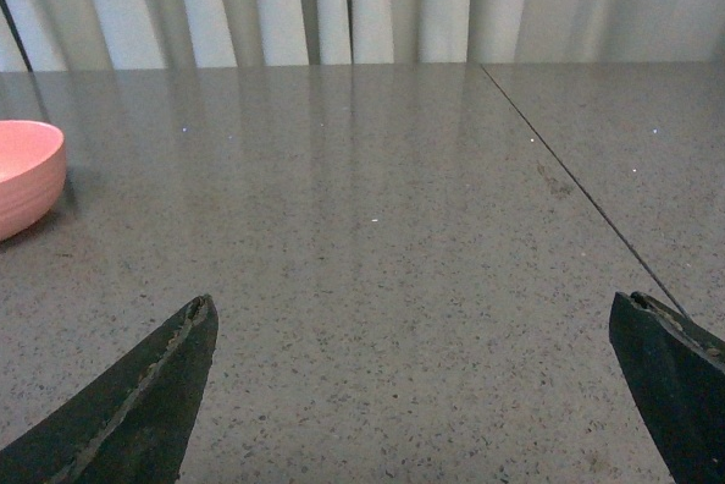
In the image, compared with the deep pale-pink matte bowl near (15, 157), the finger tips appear lower.
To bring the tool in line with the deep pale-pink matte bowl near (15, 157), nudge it left.
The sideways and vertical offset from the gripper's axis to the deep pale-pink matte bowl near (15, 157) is 29.2 centimetres to the left and 10.1 centimetres down.
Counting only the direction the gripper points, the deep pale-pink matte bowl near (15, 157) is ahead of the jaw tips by 28.3 centimetres.
